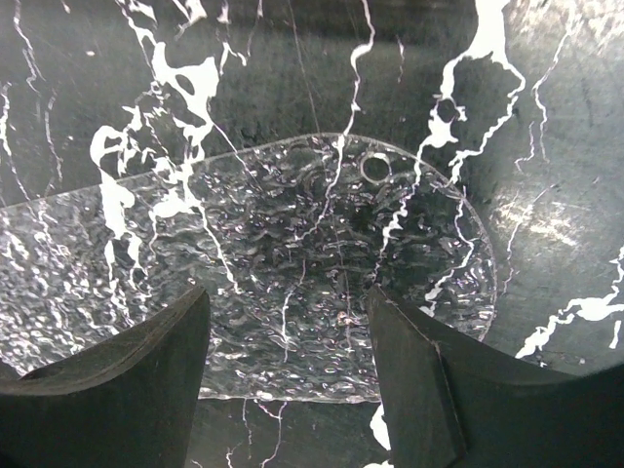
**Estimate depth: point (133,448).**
Point (133,448) sits 3.0 inches from the camera.

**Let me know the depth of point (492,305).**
The camera is separated from point (492,305) by 6.2 inches.

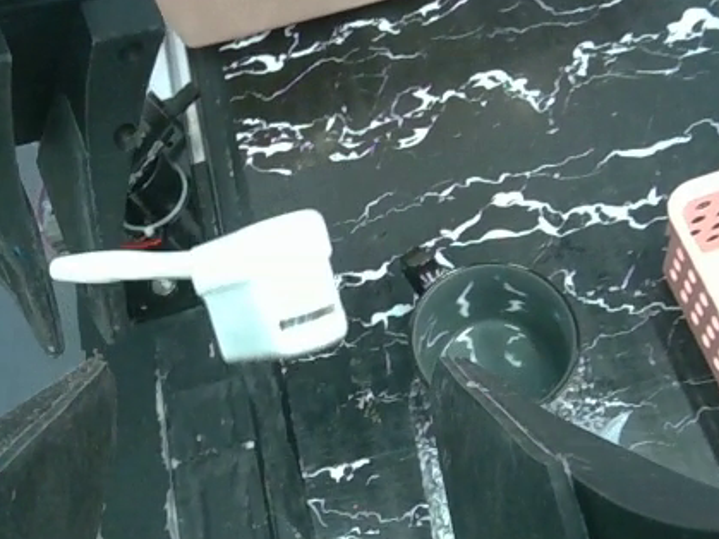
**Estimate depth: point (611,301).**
Point (611,301) sits 19.7 inches from the camera.

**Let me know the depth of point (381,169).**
The camera is separated from point (381,169) by 22.5 inches.

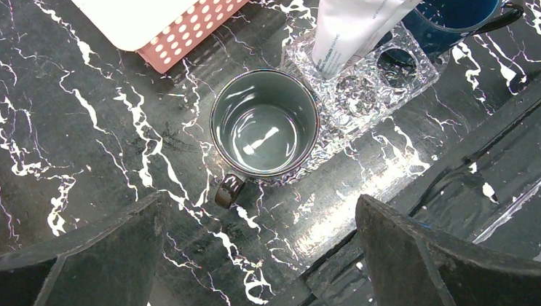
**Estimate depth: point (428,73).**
Point (428,73) sits 10.8 inches from the camera.

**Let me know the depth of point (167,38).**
The camera is separated from point (167,38) by 11.5 inches.

